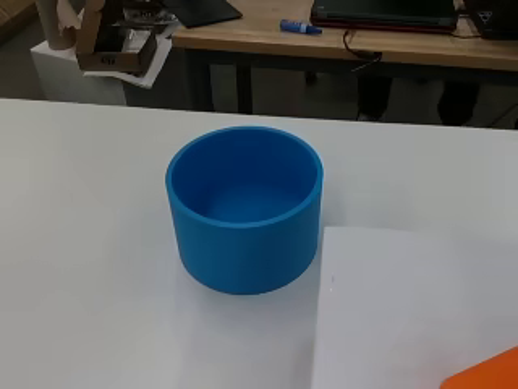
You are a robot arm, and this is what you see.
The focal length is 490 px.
Find the true width of the bowl. Roughly is fine. Spell it out.
Six inches.
Which sits closer to the camera, the sheet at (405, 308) or the bowl, in this frame?
The sheet.
Could you work out the distance between the sheet and the bowl at (242, 208)? Roughly is fine. Spell it out.
Thirteen inches.
